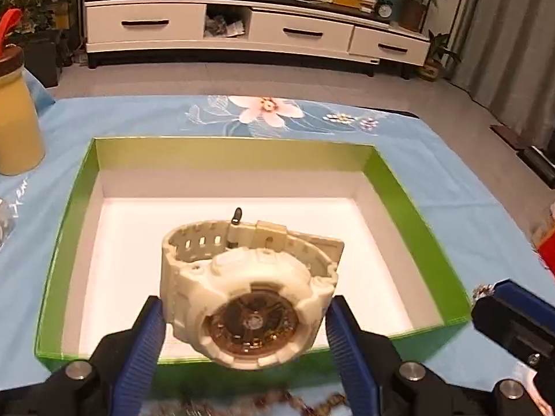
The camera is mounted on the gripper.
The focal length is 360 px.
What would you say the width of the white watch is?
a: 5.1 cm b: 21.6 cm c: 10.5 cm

a

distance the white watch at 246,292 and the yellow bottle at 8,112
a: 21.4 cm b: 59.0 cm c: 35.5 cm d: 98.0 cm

c

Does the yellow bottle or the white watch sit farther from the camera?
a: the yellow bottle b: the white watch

a

